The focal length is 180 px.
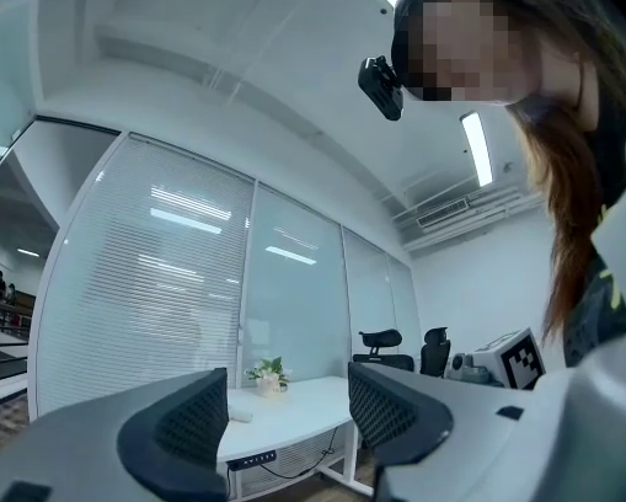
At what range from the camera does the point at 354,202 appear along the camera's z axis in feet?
8.669

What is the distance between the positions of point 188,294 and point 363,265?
1.874m

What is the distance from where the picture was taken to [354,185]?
2.870 meters

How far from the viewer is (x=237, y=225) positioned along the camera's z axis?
1.237 meters

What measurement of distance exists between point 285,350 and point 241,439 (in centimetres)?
80.8

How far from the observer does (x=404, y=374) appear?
2.74 inches

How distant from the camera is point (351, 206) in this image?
2508mm

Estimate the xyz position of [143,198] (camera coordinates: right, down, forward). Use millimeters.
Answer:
(-991, -345, 827)

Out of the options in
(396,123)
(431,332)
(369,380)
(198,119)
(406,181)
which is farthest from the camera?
(406,181)

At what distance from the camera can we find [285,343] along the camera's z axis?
1150 millimetres

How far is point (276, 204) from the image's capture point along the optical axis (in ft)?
5.125

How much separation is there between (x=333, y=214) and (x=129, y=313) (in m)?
2.002

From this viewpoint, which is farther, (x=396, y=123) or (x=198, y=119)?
(x=396, y=123)

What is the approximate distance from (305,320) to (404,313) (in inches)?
79.43

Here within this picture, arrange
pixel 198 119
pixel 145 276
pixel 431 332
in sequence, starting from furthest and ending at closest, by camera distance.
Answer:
pixel 431 332
pixel 198 119
pixel 145 276

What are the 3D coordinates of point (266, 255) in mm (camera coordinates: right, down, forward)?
(-335, 29, 1305)

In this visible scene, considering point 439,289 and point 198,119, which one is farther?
point 439,289

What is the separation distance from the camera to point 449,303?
9.606ft

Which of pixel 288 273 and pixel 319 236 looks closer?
pixel 288 273

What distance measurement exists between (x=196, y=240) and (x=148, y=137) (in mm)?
902

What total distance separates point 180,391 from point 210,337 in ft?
3.374

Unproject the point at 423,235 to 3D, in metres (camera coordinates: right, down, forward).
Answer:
(2.075, -0.315, 3.315)

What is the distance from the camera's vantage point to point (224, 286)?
1.016 meters
